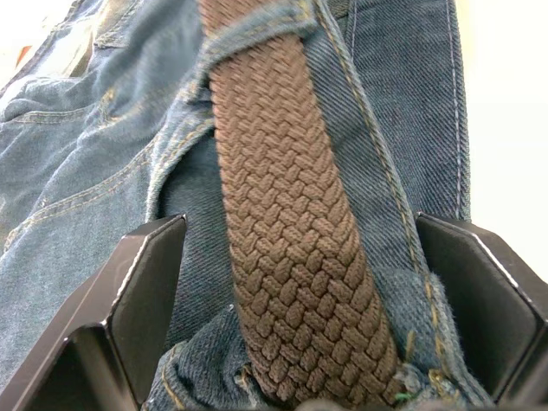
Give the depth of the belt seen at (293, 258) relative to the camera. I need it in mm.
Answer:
80
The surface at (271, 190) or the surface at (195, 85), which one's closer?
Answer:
surface at (271, 190)
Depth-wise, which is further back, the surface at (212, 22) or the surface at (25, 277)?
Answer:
surface at (25, 277)
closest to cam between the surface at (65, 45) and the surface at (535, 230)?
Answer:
surface at (535, 230)
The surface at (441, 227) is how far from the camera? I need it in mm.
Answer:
89
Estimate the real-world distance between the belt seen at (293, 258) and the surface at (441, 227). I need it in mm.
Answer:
42
